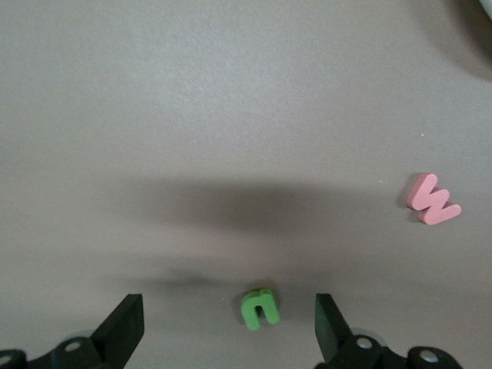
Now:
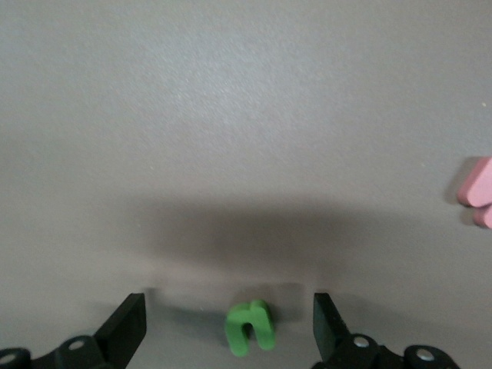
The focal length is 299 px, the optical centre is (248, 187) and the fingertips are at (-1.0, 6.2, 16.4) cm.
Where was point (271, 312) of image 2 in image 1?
[275, 296]
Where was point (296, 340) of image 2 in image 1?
[296, 317]
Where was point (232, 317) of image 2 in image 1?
[246, 302]
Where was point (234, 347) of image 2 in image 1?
[249, 323]
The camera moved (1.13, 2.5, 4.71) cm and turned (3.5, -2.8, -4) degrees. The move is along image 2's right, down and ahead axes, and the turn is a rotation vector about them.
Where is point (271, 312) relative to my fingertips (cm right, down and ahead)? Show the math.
In image 1: (275, 296)
Lens distortion: small
With the camera's turn undone = (275, 296) rotated by (-3.5, 2.8, 4) degrees = (282, 320)
Parallax in x = 282 - 271 = 11 px
Pixels from centre = 282 - 248 = 34 px
Depth = (focal length * move right - pixels from centre * move ahead) / parallax = (299 * 1.13 - 34 * 4.71) / 11 = (337.87 - 160.14) / 11 = 177.73 / 11 = 16.2 cm
Right of the camera = (x - centre x) * depth / focal length = (271 - 248) * 16.2 / 299 = 1.2 cm
Down from the camera = (y - centre y) * depth / focal length = (312 - 187) * 16.2 / 299 = 6.8 cm
From the fingertips = (right, down, depth) - fingertips = (1.2, 6.8, 16.2) - (-1.0, 6.2, 16.4) = (2.2, 0.6, -0.2) cm
Between the fingers? maybe
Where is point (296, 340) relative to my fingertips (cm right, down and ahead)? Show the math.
In image 1: (296, 317)
Lens distortion: small
With the camera's turn undone = (296, 317) rotated by (-3.5, 2.8, 4) degrees = (303, 344)
Parallax in x = 303 - 296 = 7 px, too small to triangulate
Depth by eye ~ 15.8 cm
Right of the camera = (x - centre x) * depth / focal length = (296 - 248) * 15.8 / 299 = 2.5 cm
Down from the camera = (y - centre y) * depth / focal length = (340 - 187) * 15.8 / 299 = 8.1 cm
From the fingertips = (right, down, depth) - fingertips = (2.5, 8.1, 15.8) - (-1.0, 6.2, 16.4) = (3.5, 1.9, -0.6) cm
Between the fingers? no
